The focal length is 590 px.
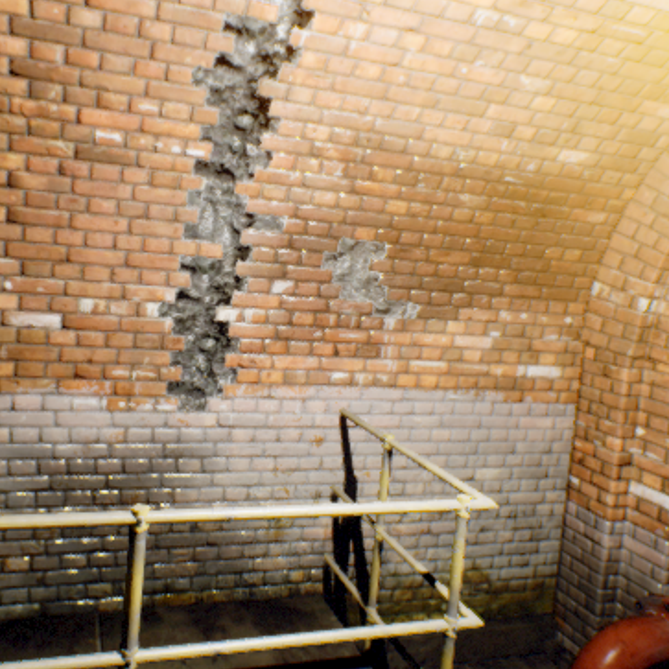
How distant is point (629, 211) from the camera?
166 inches

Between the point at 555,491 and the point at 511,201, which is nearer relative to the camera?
the point at 511,201

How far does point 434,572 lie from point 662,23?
3.58 m

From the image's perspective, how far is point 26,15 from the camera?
2.28 metres

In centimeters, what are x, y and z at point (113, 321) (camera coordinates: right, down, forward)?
(-125, -7, 316)

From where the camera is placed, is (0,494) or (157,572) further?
(157,572)

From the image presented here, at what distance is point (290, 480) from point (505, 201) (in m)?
2.21

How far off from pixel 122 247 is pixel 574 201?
9.46 feet

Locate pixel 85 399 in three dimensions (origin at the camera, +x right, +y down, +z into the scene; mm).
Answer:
(-1410, 361, 3185)

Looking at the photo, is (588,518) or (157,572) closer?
(157,572)

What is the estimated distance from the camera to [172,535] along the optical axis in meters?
3.55

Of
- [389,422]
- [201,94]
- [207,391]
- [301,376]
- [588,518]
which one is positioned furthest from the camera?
[588,518]

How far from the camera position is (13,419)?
9.97 ft

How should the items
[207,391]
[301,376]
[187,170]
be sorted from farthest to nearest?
1. [301,376]
2. [207,391]
3. [187,170]

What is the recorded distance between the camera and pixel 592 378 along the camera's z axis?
14.8ft

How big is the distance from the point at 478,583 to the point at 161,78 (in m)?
3.97

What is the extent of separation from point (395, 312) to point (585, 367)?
1565 mm

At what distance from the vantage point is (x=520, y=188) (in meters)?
3.85

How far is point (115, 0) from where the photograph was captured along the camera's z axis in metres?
2.35

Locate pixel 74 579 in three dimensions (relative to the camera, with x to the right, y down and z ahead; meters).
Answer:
(-1.51, 1.41, 3.34)

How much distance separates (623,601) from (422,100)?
3576 mm

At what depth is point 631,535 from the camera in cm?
445

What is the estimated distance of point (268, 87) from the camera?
2875mm
